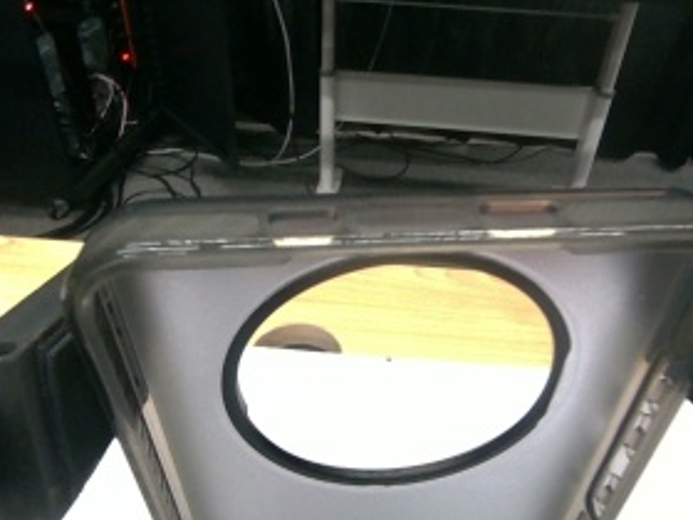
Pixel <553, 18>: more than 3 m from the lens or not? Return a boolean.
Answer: false
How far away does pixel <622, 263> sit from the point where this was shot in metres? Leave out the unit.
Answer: 0.06
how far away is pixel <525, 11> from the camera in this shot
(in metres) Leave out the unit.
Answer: 1.46
